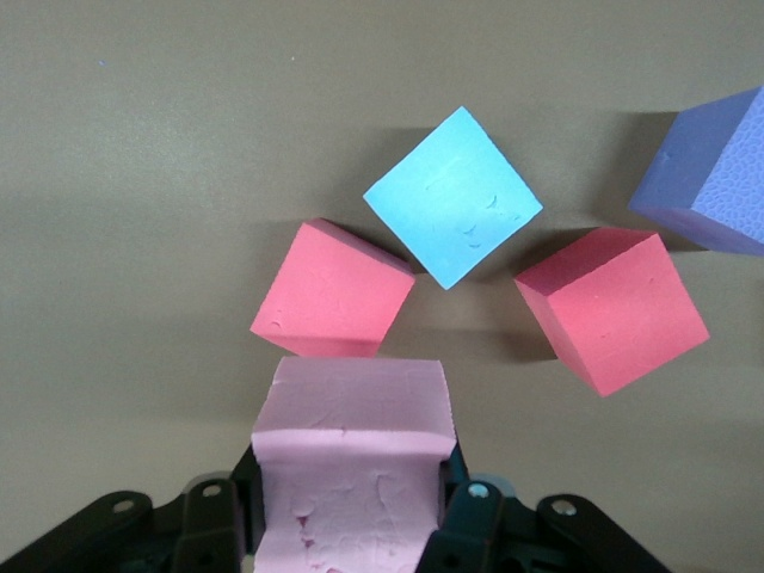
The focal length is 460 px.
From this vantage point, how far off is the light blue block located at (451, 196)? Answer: 21.3 cm
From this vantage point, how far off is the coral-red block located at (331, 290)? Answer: 22.0 cm
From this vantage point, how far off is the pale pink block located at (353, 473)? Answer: 12.9 cm
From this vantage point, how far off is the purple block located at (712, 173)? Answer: 21.2 cm
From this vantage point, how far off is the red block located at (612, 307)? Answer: 22.3 cm
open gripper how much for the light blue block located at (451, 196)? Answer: 6.1 cm
